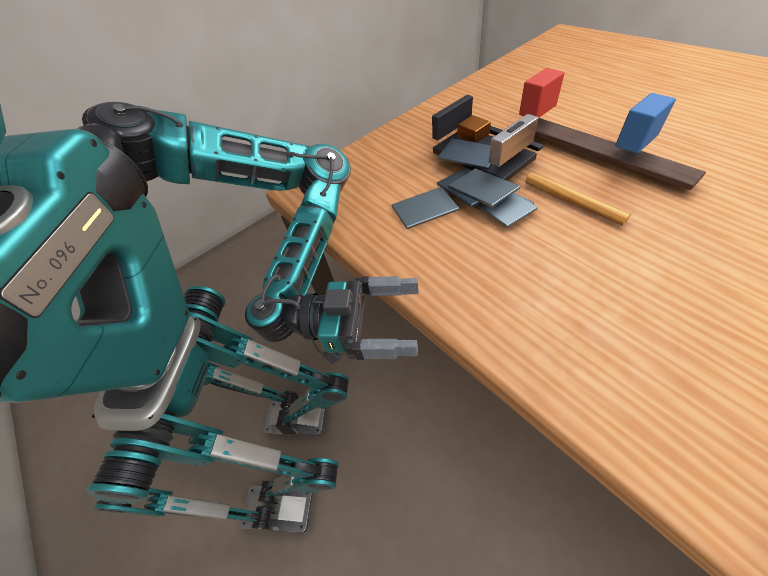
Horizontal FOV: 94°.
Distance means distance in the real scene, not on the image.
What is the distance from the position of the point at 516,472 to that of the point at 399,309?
2.540 ft

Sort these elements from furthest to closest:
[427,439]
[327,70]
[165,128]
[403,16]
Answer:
[403,16] → [327,70] → [427,439] → [165,128]

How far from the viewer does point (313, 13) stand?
63.90 inches

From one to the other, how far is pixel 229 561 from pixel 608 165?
1.478 metres

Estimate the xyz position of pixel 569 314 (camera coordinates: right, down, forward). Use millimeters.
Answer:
(313, 45, 602)

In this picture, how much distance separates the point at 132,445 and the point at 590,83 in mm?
1431

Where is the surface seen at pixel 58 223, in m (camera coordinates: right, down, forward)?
(-0.356, -0.070, 0.390)

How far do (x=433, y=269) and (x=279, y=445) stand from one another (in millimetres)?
916

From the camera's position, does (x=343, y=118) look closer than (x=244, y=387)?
No

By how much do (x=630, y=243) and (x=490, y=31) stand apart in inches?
90.67

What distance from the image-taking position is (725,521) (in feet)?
1.354

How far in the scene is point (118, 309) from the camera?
1.658 feet

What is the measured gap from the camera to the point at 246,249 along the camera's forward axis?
188.1 cm

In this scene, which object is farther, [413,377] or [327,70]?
[327,70]

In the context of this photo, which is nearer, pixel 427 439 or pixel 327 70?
pixel 427 439

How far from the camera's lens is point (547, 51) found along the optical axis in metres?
1.243

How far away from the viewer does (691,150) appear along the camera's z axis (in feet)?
2.703

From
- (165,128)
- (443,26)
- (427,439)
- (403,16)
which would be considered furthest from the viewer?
(443,26)

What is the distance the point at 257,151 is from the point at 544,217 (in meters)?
0.574

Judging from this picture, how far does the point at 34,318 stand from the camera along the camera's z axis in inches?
14.30

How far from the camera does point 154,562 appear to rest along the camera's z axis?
42.13 inches

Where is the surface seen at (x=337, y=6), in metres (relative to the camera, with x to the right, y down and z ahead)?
(-0.219, -1.323, 1.676)

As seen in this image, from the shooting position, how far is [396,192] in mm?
862
